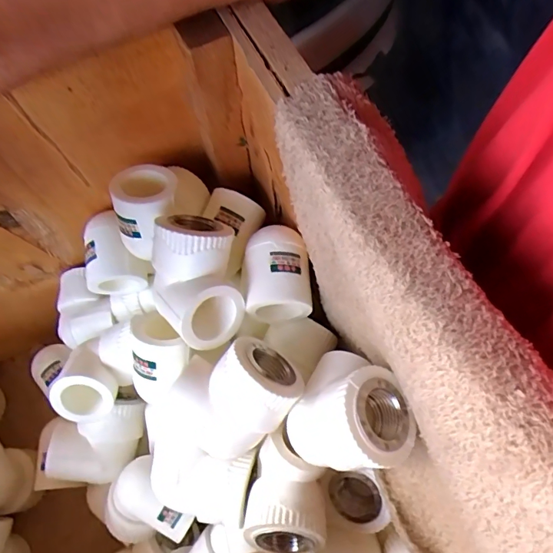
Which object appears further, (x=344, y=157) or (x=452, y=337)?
(x=344, y=157)

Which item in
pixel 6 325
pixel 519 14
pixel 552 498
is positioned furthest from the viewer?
pixel 519 14

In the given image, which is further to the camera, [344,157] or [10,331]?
[10,331]

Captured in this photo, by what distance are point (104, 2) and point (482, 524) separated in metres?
0.23

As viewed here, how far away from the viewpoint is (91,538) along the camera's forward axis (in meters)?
0.34

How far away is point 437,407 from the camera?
149 mm

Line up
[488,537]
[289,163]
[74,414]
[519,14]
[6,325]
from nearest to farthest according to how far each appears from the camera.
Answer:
1. [488,537]
2. [289,163]
3. [74,414]
4. [6,325]
5. [519,14]

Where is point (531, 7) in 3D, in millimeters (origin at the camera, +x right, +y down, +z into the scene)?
(407, -429, 723)

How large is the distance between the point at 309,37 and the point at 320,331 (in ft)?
0.81

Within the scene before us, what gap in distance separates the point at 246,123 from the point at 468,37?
711mm

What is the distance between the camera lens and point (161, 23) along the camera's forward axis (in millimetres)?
195

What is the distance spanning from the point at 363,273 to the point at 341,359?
7.7 cm

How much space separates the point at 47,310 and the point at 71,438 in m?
0.12

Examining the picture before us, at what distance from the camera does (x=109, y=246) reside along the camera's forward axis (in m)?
0.27

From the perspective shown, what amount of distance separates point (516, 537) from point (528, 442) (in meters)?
0.03

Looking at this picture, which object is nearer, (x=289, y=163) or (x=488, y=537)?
(x=488, y=537)

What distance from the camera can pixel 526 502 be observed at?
0.433 feet

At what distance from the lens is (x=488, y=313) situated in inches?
5.75

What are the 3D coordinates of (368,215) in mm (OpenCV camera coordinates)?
(32, -22, 160)

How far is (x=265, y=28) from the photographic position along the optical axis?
0.20 meters

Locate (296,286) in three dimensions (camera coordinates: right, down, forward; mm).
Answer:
(10, 5, 228)

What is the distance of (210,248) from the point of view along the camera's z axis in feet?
0.72

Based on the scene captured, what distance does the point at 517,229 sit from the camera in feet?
0.66
